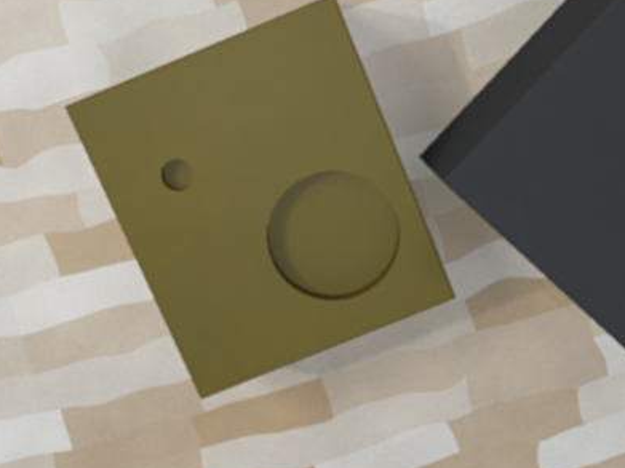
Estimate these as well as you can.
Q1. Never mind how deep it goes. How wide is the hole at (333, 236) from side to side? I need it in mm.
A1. Roughly 34 mm

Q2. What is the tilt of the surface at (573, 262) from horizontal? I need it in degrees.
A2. Roughly 0°

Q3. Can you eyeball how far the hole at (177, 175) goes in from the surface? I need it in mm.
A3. Roughly 4 mm

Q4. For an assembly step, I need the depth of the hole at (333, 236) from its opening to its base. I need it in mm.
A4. Roughly 5 mm

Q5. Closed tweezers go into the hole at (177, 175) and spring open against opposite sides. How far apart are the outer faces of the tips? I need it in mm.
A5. Roughly 8 mm

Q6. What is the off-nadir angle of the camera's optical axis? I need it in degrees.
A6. Roughly 13°

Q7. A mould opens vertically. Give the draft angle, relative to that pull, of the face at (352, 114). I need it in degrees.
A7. Roughly 90°

